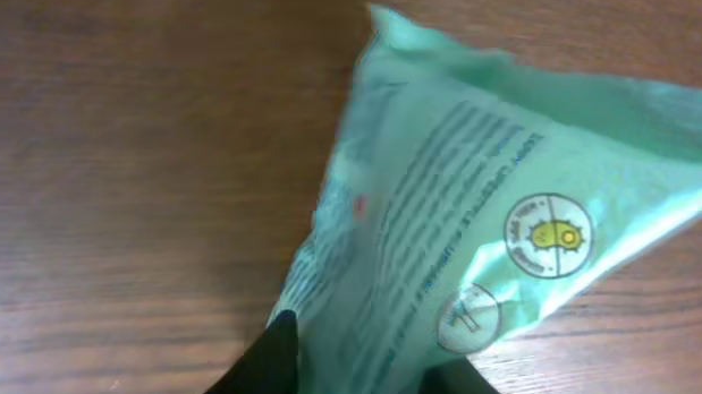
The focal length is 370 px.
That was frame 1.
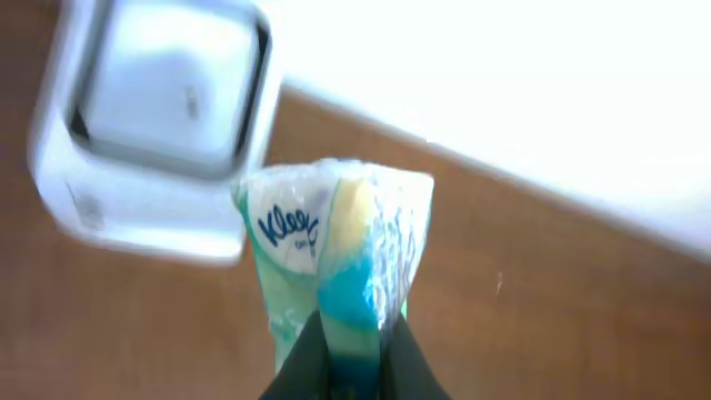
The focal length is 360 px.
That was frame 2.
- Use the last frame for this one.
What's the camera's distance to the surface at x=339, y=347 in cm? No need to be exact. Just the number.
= 7
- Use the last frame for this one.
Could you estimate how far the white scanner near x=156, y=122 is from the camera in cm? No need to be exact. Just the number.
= 16
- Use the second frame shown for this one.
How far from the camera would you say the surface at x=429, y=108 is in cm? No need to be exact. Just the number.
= 27
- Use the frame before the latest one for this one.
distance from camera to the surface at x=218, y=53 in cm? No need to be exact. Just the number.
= 10
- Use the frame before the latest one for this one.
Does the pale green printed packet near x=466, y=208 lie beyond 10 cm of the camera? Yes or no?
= no
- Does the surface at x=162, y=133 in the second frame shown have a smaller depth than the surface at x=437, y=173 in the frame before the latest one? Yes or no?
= no
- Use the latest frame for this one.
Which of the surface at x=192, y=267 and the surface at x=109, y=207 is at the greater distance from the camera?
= surface at x=192, y=267
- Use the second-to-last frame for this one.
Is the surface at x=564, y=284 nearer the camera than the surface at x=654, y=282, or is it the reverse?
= surface at x=564, y=284
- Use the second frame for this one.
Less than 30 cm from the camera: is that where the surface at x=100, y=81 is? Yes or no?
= yes
